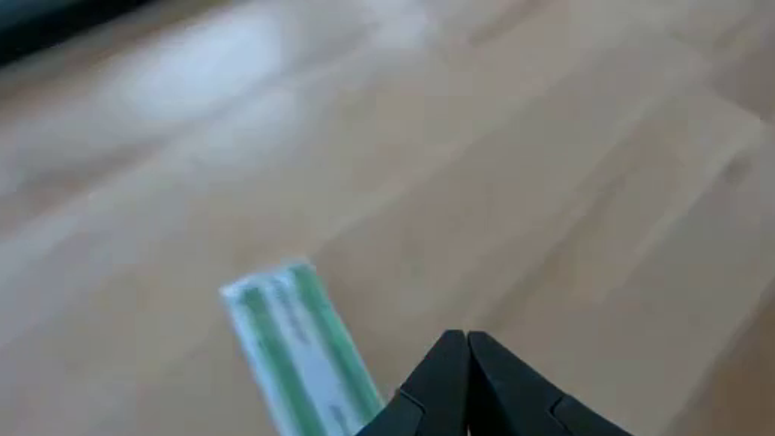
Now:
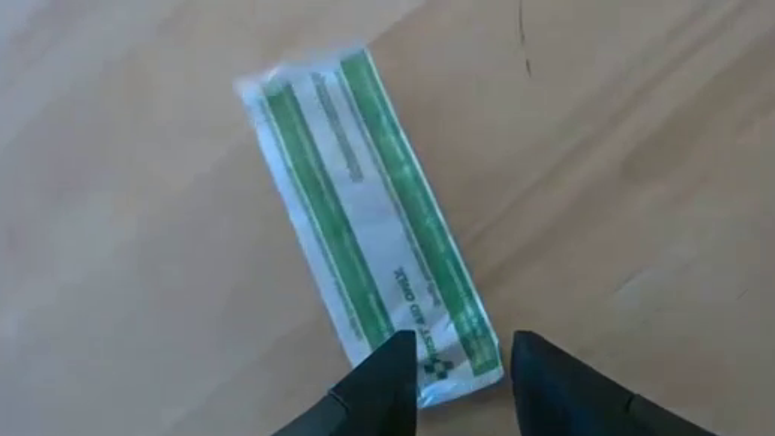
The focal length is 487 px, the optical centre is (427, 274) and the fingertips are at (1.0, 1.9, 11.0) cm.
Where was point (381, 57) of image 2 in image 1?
[320, 266]
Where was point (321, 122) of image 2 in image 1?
[279, 307]
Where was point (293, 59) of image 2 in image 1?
[257, 270]
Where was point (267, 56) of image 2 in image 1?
[242, 268]
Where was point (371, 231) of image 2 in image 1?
[314, 378]
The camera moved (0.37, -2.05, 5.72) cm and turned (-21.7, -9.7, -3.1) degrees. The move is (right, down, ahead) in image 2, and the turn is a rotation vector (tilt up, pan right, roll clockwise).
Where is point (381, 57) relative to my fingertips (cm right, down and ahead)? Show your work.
Same point in image 1: (320, 266)
Lens distortion: small
Without the rotation = (320, 266) rotated by (21.7, 9.7, 3.1) degrees = (406, 69)
Disparity in x = 406 - 381 = 25 px
Pixels from centre = 406 - 427 = -21 px
Depth = (focal length * move right - pixels from centre * move ahead) / disparity = (487 * 0.37 - (-21) * 5.72) / 25 = (180.19 - (-120.12)) / 25 = 300.31 / 25 = 12.0 cm
Right of the camera = (x - centre x) * depth / focal length = (381 - 427) * 12.0 / 487 = -1.1 cm
Down from the camera = (y - centre y) * depth / focal length = (57 - 274) * 12.0 / 487 = -5.3 cm
From the fingertips = (right, down, depth) - fingertips = (-1.1, -5.3, 12.0) - (1.0, 1.9, 11.0) = (-2.1, -7.2, 1.0) cm
Between the fingers? no
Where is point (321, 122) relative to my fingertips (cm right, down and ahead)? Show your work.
Same point in image 1: (279, 307)
Lens distortion: small
Without the rotation = (279, 307) rotated by (21.7, 9.7, 3.1) degrees = (365, 113)
Disparity in x = 365 - 321 = 44 px
Pixels from centre = 365 - 427 = -62 px
Depth = (focal length * move right - pixels from centre * move ahead) / disparity = (487 * 0.37 - (-62) * 5.72) / 44 = (180.19 - (-354.64)) / 44 = 534.83 / 44 = 12.2 cm
Right of the camera = (x - centre x) * depth / focal length = (321 - 427) * 12.2 / 487 = -2.7 cm
Down from the camera = (y - centre y) * depth / focal length = (122 - 274) * 12.2 / 487 = -3.8 cm
From the fingertips = (right, down, depth) - fingertips = (-2.7, -3.8, 12.2) - (1.0, 1.9, 11.0) = (-3.7, -5.7, 1.2) cm
Between the fingers? no
